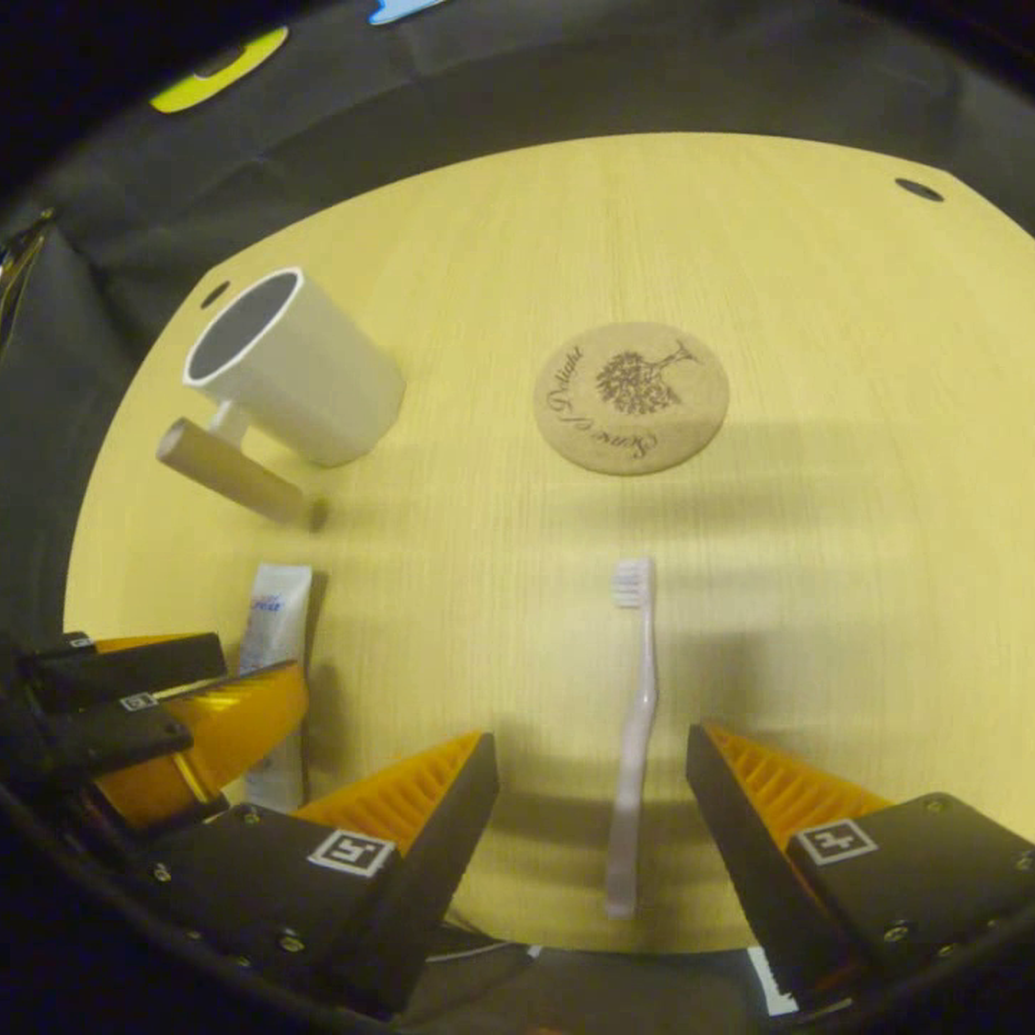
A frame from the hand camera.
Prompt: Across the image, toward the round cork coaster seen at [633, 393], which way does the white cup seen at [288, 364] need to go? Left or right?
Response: Right

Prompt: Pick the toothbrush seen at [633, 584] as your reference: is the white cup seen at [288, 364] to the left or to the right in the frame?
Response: Left

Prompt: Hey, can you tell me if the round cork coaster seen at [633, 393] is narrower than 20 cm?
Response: Yes

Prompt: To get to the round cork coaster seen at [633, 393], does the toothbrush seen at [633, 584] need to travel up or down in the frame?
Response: Up

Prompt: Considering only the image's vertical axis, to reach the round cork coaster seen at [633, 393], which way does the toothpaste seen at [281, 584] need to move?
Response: Up

